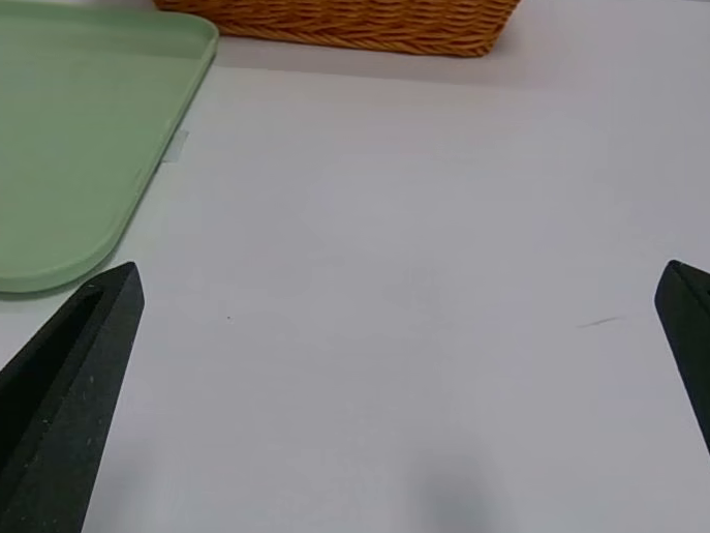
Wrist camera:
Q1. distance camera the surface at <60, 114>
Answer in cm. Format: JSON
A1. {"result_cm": 35.0}

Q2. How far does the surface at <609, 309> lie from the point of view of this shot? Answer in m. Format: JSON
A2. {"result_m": 0.269}

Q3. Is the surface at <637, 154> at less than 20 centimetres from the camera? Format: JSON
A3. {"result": false}

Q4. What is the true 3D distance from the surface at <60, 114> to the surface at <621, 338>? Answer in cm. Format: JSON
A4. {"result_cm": 29.0}

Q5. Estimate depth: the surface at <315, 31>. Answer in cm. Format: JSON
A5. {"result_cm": 45.6}

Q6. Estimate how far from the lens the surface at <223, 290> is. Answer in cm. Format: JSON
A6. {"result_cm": 26.2}

